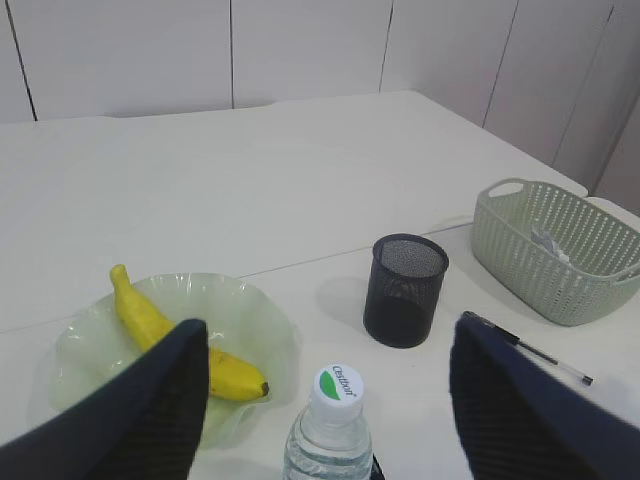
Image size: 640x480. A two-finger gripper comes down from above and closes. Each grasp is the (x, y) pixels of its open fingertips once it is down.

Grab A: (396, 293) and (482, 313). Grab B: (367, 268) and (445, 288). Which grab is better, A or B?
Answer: B

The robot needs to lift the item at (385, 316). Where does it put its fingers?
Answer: [[365, 271], [444, 289]]

